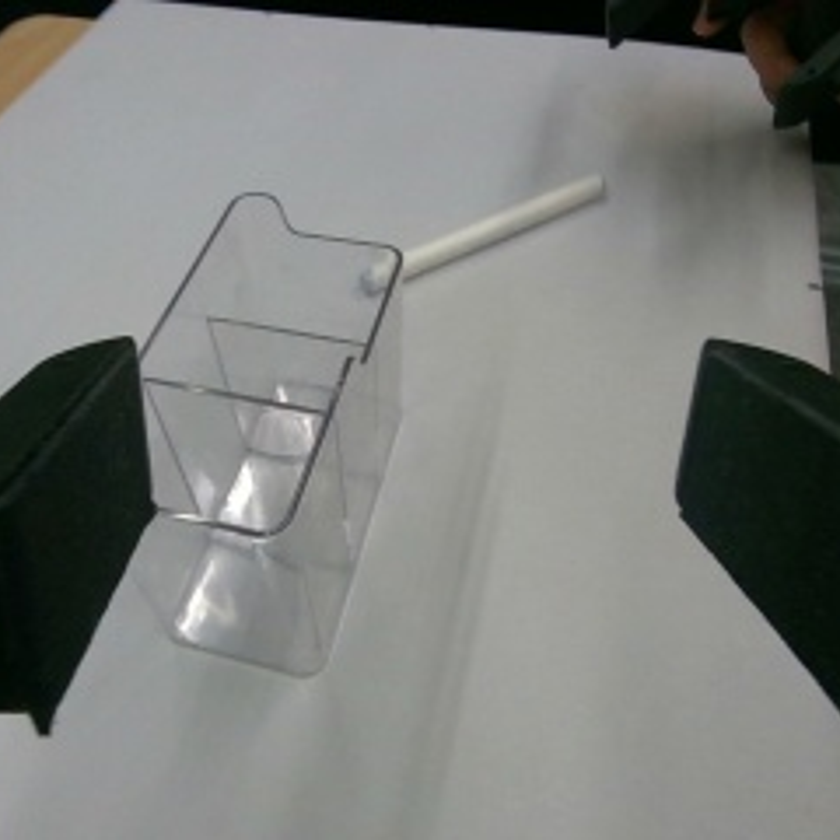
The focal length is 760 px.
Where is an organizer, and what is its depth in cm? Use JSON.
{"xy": [271, 358], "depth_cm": 30.9}
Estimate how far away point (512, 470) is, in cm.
31.5
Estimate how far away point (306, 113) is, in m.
0.488
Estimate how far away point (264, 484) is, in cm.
31.2
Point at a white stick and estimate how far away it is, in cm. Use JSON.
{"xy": [586, 190], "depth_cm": 40.7}
